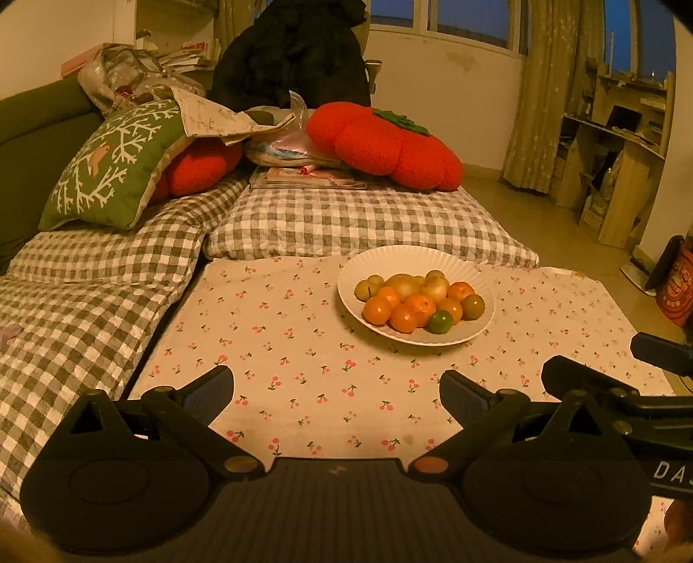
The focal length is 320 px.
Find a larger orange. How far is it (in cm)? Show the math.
Pixel: (419, 303)
Opposite edges: (414, 294), (428, 319)
Size in the image = √((428 - 414)² + (319 - 294)²) = 29 px
Physical size ≈ 3.4 cm
Depth = focal length · physical size / size in the image = 320 · 3.4 / 29 = 37.5 cm
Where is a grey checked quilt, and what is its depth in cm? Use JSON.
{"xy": [270, 221], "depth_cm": 51.0}
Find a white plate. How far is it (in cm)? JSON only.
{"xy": [386, 260], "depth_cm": 47.4}
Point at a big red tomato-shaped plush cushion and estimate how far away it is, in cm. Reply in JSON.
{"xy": [381, 143], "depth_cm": 55.2}
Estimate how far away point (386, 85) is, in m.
1.892
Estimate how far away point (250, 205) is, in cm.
54.3
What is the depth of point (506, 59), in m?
1.618
